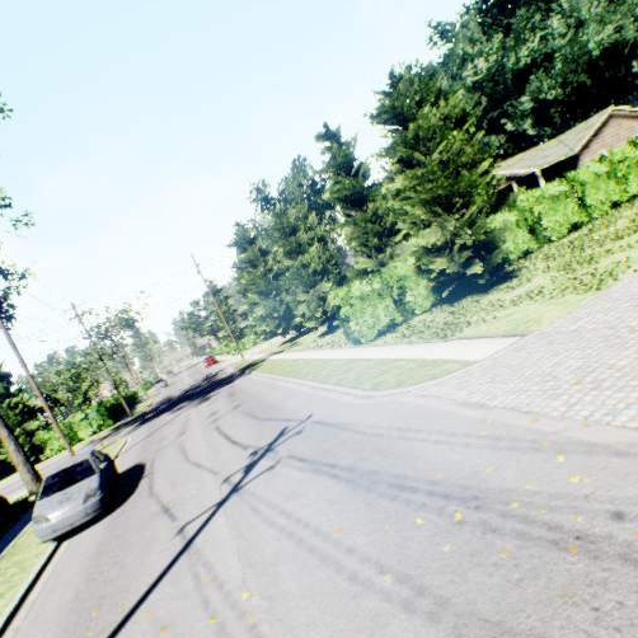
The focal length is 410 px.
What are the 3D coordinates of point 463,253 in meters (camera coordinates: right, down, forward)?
(5.79, -2.58, 16.85)

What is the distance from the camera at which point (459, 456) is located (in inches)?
234

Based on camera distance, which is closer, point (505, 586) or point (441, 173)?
point (505, 586)

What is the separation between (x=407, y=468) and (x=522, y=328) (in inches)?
242

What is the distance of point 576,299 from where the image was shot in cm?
1103

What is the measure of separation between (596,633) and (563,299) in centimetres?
1025

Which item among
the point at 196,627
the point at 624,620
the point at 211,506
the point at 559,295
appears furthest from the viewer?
the point at 559,295

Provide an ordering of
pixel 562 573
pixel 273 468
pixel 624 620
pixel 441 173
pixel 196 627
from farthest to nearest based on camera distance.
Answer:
pixel 441 173 > pixel 273 468 > pixel 196 627 > pixel 562 573 > pixel 624 620

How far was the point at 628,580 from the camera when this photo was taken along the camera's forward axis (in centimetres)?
318

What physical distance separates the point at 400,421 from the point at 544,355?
3.07 metres

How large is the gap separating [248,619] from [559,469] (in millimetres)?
4008

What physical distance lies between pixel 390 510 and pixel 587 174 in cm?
2486

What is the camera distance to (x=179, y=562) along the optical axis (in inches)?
258

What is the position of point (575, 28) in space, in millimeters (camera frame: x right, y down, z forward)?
(29900, -33868, 50830)

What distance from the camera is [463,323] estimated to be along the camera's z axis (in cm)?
1410

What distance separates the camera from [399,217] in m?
34.7

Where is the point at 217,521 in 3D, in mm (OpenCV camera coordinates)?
(-1916, 3840, 7410)

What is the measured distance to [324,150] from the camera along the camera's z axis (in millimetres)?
26428

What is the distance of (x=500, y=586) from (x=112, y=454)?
2181 cm

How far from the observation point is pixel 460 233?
16903 millimetres

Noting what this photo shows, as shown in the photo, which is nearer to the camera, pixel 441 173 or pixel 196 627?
pixel 196 627

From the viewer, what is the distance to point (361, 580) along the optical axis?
4.38 m

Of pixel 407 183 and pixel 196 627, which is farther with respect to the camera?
pixel 407 183
